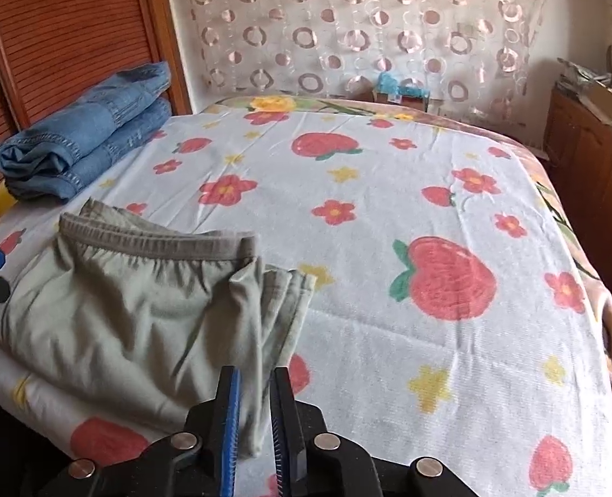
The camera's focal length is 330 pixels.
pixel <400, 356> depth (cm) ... 19.5
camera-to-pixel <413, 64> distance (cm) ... 172.9
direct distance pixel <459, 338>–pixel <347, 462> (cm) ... 16.6
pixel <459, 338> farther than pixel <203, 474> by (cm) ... 14.2
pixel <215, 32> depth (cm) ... 187.8
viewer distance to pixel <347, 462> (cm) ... 6.6
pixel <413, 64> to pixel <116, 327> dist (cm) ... 203.2
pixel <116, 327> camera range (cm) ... 20.0
